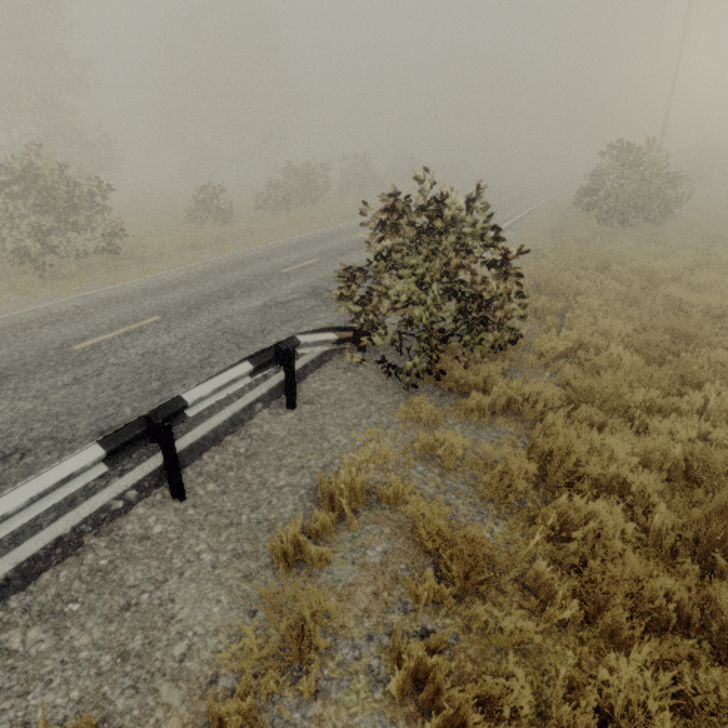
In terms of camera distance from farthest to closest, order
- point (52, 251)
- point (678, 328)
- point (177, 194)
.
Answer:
point (177, 194), point (52, 251), point (678, 328)

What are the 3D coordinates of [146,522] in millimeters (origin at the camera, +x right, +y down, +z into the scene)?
(-2001, 1446, 4502)

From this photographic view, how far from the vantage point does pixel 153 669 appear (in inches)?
129

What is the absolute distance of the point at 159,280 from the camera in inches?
489

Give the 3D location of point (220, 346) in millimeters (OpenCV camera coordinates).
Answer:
(-2378, -316, 7922)

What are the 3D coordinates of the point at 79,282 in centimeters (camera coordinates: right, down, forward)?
(-765, -223, 1285)

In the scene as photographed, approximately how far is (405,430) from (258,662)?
9.95 ft

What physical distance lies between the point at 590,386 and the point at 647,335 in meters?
1.67

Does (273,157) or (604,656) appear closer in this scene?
(604,656)

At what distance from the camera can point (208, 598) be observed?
3.76 meters

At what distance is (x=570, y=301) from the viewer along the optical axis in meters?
10.2

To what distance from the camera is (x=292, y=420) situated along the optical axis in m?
6.13

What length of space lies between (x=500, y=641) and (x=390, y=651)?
0.78 m

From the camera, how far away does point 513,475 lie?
447cm

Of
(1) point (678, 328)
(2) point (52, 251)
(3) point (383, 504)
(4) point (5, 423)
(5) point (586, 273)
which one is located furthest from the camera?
(2) point (52, 251)

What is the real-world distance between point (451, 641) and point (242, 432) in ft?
11.1

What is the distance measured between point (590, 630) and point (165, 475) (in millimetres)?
4091

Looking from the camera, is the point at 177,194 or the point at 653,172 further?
the point at 177,194

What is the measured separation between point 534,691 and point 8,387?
7.13 m

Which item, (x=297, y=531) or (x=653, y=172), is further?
(x=653, y=172)
